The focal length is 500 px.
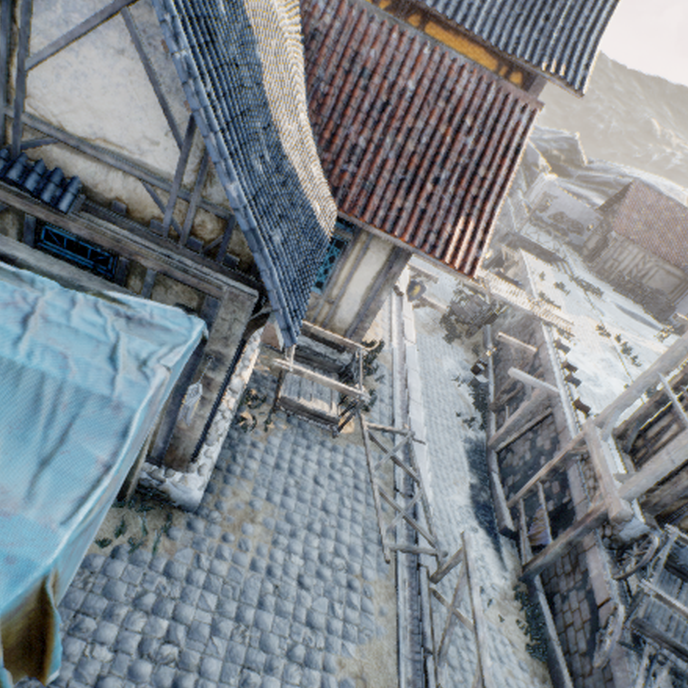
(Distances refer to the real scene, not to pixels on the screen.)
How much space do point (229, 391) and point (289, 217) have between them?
12.8ft

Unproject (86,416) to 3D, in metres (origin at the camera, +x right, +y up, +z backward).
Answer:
(-1.96, -0.56, -3.66)

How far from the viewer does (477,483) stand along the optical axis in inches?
633

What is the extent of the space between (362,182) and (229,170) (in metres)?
5.87

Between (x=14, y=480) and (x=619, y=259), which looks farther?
(x=619, y=259)

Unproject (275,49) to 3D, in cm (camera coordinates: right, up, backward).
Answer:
(-98, 404, -734)

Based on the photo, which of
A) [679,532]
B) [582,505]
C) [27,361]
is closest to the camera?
[27,361]

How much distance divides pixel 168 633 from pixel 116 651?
1.92 ft

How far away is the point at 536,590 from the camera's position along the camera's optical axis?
11.9m

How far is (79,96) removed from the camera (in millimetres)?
4848

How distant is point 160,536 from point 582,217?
140 ft

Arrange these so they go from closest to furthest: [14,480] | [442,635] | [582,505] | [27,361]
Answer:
1. [14,480]
2. [27,361]
3. [442,635]
4. [582,505]

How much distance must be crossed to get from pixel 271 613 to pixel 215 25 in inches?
258

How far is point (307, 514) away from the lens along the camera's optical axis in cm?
786

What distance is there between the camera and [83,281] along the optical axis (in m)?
4.95

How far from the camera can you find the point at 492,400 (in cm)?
2088

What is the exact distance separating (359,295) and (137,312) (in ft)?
21.6

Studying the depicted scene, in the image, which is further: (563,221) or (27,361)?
(563,221)

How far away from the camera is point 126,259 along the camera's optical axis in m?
5.30

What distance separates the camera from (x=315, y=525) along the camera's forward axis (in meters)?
7.75

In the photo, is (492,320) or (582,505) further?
(492,320)

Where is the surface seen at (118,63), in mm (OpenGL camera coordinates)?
(-2061, 2516, -4701)

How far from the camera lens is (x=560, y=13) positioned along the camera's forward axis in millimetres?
13654
